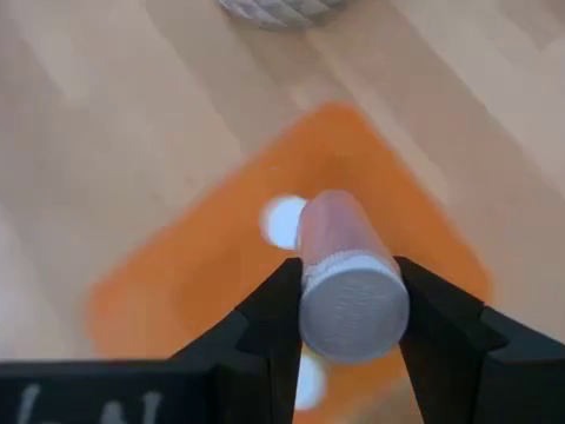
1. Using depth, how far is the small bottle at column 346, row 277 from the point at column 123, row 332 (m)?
0.252
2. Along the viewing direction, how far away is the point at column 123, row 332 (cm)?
28.8
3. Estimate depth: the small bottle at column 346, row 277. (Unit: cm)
8.4
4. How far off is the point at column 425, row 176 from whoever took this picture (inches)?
9.4
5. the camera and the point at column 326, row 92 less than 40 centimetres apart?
yes
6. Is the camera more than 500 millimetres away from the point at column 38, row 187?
no
